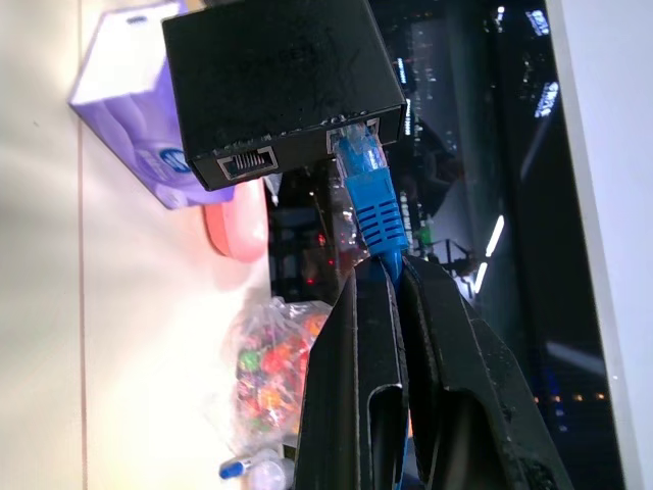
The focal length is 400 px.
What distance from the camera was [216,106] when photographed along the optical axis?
103 mm

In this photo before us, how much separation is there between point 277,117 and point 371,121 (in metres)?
0.025

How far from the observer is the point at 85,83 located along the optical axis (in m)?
0.264

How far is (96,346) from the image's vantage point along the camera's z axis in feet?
0.879

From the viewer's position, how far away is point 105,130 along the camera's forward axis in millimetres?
276

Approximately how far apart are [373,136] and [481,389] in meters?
0.068

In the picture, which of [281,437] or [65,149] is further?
[281,437]

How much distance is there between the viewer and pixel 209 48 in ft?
0.352

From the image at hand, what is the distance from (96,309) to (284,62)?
0.781ft

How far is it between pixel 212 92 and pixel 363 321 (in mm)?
72

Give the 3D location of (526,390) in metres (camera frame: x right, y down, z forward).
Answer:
(0.031, 0.022, 0.060)

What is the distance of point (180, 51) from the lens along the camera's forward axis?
0.352 ft

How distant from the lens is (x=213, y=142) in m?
0.101

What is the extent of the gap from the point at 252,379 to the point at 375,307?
0.390 m

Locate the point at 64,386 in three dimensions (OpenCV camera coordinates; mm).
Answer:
(-152, 84, 236)

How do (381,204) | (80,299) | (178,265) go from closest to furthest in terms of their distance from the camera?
(381,204), (80,299), (178,265)

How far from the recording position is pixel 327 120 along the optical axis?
10.2cm

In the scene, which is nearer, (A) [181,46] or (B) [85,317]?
(A) [181,46]

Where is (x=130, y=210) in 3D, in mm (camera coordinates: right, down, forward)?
(-157, -28, 329)

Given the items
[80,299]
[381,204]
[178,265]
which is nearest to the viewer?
[381,204]

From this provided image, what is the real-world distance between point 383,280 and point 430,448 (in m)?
0.032

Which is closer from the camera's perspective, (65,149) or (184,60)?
(184,60)

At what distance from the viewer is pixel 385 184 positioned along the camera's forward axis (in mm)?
96
